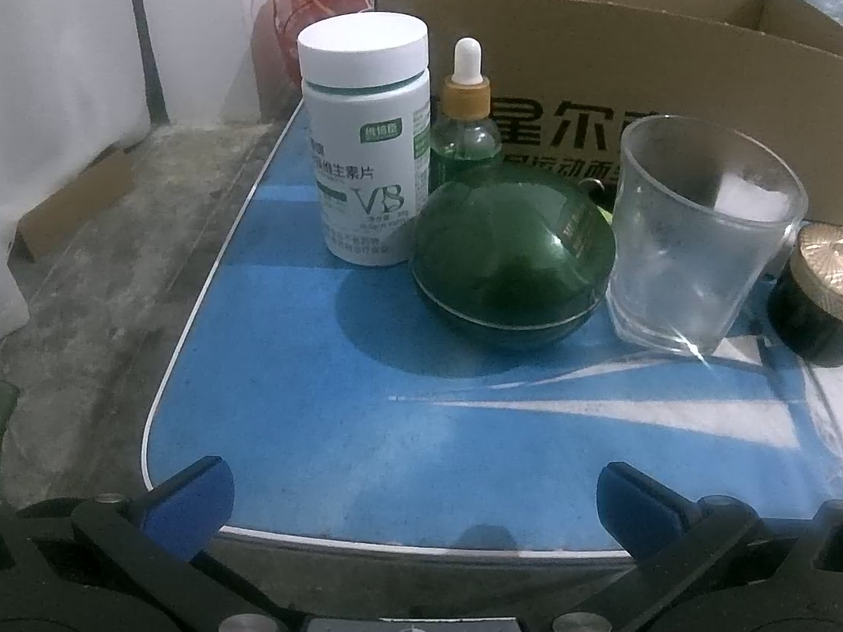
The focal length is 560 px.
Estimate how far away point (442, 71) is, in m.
0.250
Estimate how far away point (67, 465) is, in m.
0.700
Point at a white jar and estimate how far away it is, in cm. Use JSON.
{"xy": [365, 77], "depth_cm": 19.8}
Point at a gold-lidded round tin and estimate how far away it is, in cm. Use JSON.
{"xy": [834, 288], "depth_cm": 19.2}
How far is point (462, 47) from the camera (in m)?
0.210
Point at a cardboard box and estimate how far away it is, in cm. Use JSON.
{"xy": [105, 180], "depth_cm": 107.2}
